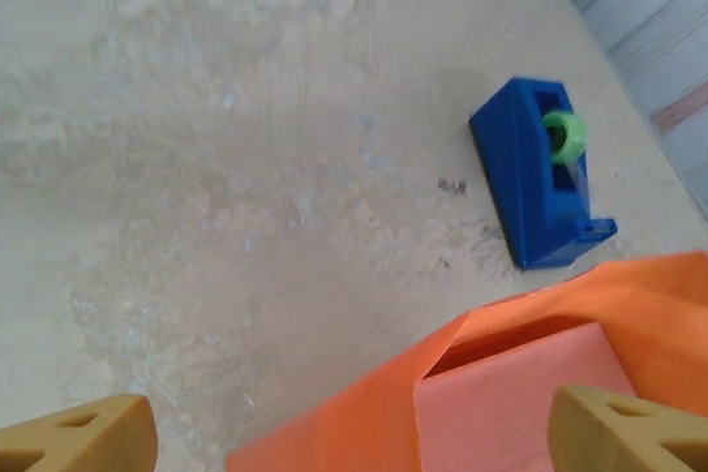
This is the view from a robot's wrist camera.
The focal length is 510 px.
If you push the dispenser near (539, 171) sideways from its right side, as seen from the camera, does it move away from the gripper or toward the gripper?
toward the gripper
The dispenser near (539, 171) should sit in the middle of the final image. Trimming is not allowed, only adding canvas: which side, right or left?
right
